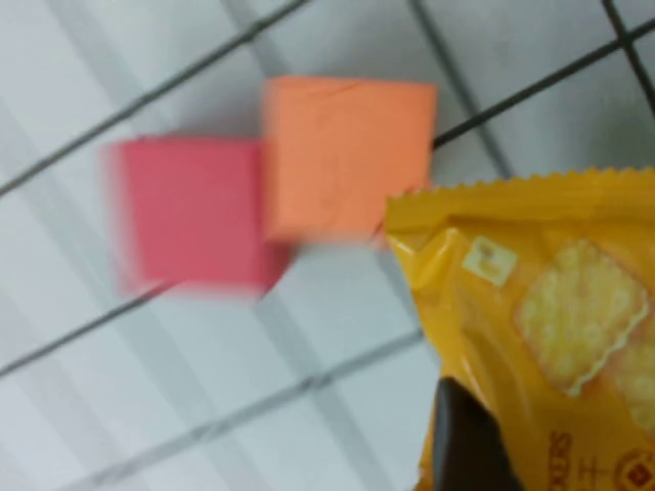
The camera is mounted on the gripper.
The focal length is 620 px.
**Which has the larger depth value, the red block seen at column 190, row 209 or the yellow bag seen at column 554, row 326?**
The red block.

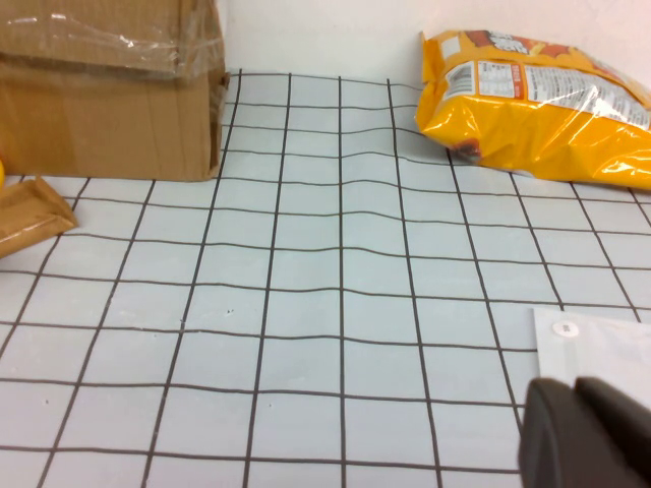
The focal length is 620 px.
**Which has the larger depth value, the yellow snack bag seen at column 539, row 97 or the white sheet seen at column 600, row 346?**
The yellow snack bag.

